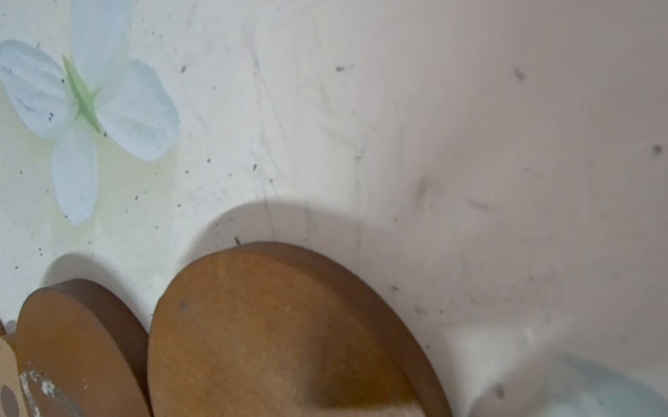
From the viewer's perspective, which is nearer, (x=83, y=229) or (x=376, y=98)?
(x=376, y=98)

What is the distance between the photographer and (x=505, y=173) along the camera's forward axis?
0.079 metres

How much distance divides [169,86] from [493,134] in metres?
0.102

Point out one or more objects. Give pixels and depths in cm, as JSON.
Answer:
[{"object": "end coaster", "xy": [296, 371], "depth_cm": 10.5}, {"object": "table", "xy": [613, 97], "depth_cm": 6.7}]

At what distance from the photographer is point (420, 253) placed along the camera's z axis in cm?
9.2

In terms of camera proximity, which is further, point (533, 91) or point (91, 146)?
point (91, 146)

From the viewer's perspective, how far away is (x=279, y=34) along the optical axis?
10.6cm

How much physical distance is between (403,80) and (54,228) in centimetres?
17.5

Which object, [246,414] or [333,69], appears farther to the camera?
[246,414]

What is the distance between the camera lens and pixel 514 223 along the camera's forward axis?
7.9 centimetres

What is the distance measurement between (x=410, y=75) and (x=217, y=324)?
0.278 ft

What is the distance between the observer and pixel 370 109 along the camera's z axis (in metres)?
0.094

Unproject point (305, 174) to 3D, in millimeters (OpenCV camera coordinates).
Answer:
(-7, -8, 108)

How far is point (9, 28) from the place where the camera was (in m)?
0.182

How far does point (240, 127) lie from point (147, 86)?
0.042 m

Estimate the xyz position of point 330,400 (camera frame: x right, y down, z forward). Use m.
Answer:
(0.000, 0.046, 0.100)

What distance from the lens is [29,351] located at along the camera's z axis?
0.645 feet

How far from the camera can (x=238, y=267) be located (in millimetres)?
111
